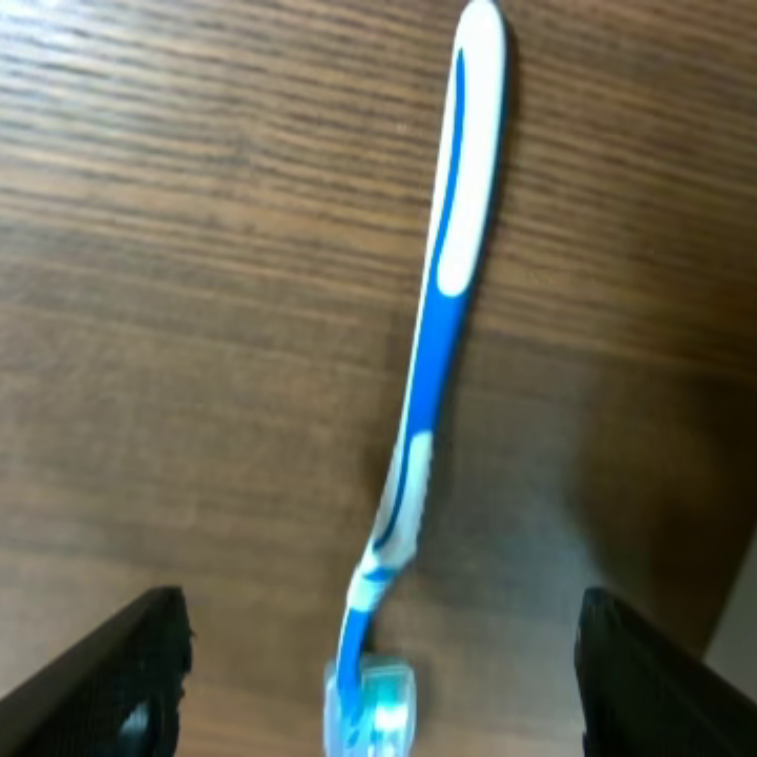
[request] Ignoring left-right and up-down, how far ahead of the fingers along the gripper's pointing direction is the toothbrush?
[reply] about 57 millimeters
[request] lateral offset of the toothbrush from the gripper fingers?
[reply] 4 millimeters to the left
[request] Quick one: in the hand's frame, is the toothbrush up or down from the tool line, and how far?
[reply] 81 millimeters down
